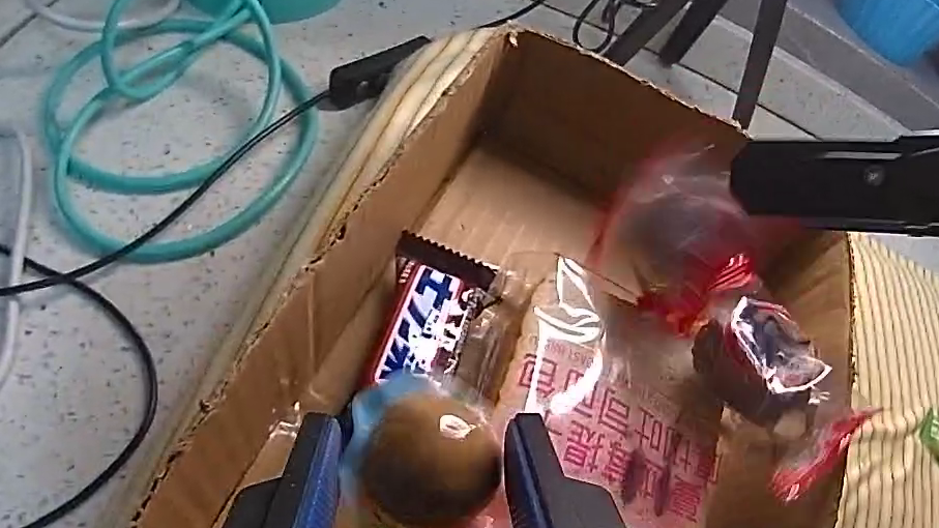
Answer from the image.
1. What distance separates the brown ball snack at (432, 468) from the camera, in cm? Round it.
Roughly 11 cm.
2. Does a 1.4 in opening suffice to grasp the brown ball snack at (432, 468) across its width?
Yes.
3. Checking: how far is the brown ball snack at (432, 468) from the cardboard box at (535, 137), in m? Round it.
Roughly 0.20 m.
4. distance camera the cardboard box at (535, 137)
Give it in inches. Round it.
Roughly 11 in.
